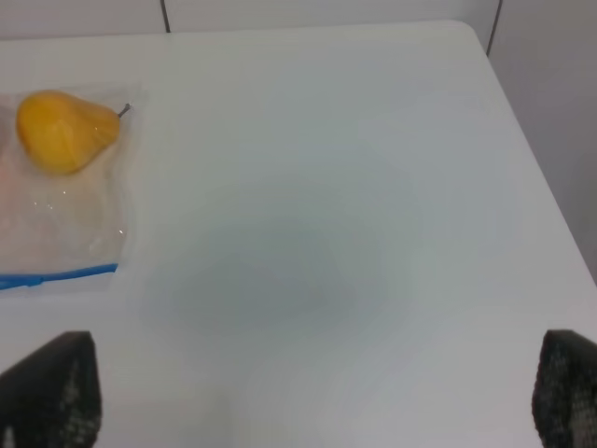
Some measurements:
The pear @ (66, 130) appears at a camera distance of 46 cm.
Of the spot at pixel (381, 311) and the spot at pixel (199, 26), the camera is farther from the spot at pixel (199, 26).
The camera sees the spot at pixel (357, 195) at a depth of 50 cm.
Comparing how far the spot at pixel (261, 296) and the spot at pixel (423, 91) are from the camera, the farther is the spot at pixel (423, 91).
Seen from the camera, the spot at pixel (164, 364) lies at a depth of 41 cm.
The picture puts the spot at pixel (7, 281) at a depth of 44 cm.
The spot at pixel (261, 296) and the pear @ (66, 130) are 21 cm apart.
